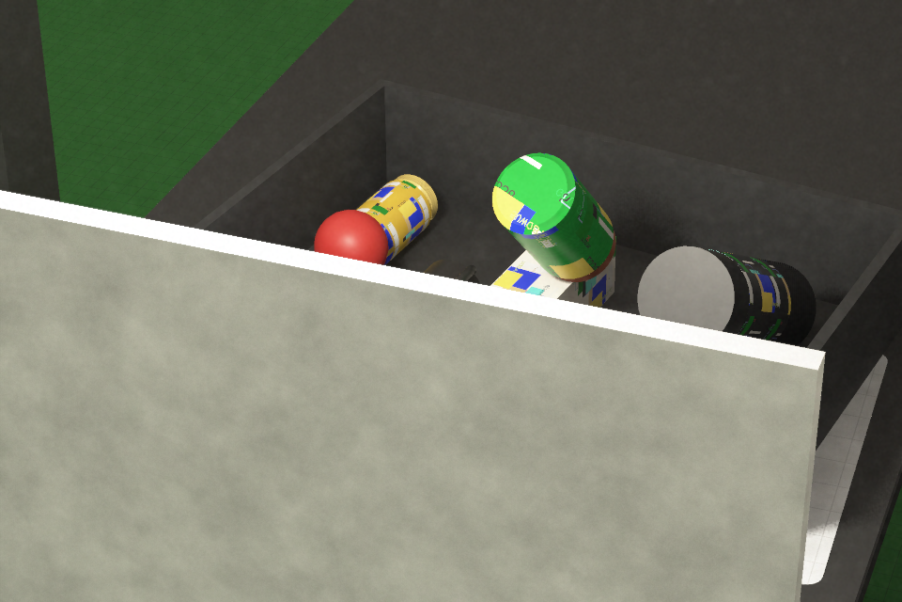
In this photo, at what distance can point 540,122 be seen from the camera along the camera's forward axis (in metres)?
2.281

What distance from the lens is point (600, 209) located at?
207.4 cm

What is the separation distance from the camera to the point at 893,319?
6.996 feet

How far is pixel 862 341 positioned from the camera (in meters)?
2.049

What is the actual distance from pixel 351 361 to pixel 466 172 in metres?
0.968

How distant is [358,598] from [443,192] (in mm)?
930

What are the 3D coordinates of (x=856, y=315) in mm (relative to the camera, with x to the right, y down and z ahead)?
(367, 13, 2005)

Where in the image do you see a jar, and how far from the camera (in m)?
[554,217], 1.986 m

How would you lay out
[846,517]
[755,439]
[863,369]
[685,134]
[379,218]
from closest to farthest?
1. [755,439]
2. [846,517]
3. [863,369]
4. [379,218]
5. [685,134]

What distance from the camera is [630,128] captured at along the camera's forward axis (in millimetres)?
2523

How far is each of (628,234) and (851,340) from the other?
34.5 cm

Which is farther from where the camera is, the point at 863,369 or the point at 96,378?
the point at 863,369

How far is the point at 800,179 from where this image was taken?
242.2 centimetres

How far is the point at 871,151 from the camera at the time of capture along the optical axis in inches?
97.36

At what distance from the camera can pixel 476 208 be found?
2366 millimetres

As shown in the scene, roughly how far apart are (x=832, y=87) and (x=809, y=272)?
47.0cm

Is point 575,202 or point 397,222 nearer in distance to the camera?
point 575,202

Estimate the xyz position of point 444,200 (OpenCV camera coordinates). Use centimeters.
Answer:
(-0.7, -10.8, 238.0)
